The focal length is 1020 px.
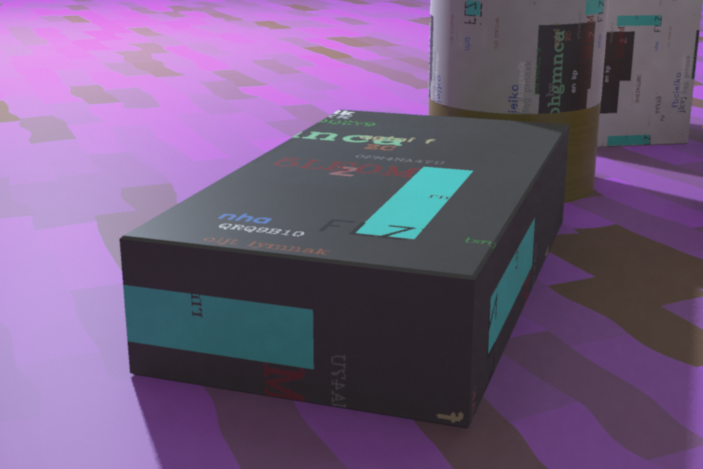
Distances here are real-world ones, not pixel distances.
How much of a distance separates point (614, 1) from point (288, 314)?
0.320m

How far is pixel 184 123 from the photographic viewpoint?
0.589m

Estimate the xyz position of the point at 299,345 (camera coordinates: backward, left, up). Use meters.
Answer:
(-0.260, 0.013, -0.028)

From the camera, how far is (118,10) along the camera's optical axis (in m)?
1.157

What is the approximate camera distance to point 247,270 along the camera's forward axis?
25.9 cm

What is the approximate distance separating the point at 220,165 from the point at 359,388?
25.8 centimetres

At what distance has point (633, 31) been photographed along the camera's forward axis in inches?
20.25

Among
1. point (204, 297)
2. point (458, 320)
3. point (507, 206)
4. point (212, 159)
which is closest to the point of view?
point (458, 320)

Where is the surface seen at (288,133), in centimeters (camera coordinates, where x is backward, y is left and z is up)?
(-56.5, 3.5, 5.6)

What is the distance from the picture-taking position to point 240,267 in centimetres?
25.9

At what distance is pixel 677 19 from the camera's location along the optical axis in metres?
0.516

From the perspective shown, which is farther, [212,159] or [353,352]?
[212,159]

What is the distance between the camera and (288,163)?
340 mm

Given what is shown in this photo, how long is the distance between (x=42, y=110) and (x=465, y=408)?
450 mm

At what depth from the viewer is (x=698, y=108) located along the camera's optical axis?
62.7 centimetres

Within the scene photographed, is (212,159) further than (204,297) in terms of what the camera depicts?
Yes

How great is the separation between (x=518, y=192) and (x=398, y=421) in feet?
0.286
